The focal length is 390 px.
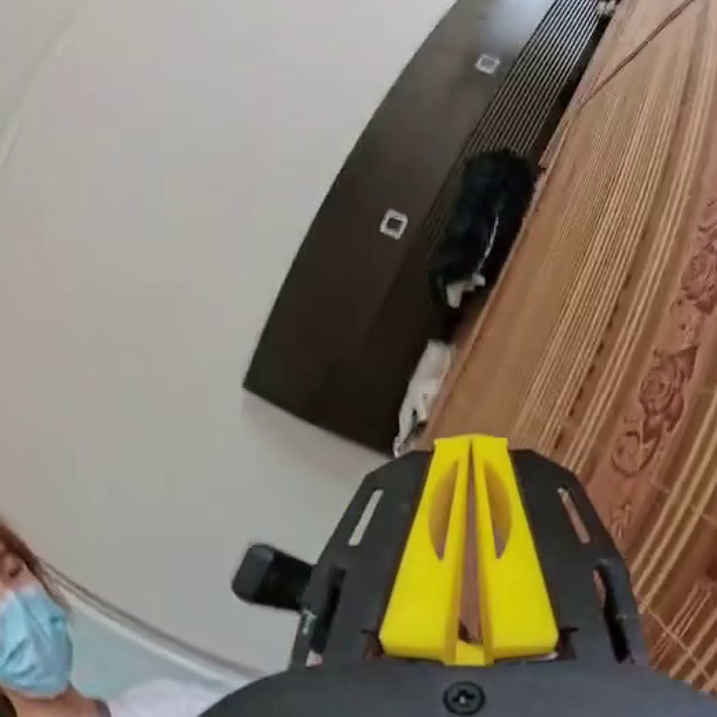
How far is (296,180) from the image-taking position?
1752 mm

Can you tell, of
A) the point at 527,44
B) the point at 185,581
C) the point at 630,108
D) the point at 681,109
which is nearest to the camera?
the point at 681,109

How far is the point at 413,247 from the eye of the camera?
164.5 cm

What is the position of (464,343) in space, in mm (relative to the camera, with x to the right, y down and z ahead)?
(320, -49, 1156)

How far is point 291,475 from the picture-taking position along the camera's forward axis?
6.371 feet

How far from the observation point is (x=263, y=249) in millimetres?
1809

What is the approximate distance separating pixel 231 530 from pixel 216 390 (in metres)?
0.78

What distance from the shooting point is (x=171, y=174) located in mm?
1856

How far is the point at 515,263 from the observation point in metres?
0.95

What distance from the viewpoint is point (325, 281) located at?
1.75 metres

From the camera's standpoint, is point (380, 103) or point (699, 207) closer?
point (699, 207)

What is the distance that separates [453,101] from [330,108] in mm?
577

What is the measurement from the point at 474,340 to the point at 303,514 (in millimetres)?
1405

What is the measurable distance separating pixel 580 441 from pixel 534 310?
37.5 cm

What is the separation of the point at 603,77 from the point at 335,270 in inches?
50.62

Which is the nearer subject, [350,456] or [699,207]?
[699,207]

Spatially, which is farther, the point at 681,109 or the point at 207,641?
the point at 207,641

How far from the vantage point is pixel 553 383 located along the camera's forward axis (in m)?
0.49

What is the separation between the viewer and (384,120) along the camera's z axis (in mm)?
1654

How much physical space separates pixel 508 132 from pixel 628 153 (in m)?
1.25

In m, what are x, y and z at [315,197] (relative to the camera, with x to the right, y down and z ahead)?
(-0.223, -0.732, 1.743)

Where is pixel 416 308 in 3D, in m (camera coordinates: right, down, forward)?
(0.242, -0.215, 1.657)

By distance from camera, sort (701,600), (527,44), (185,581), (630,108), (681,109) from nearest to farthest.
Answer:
(701,600) → (681,109) → (630,108) → (527,44) → (185,581)
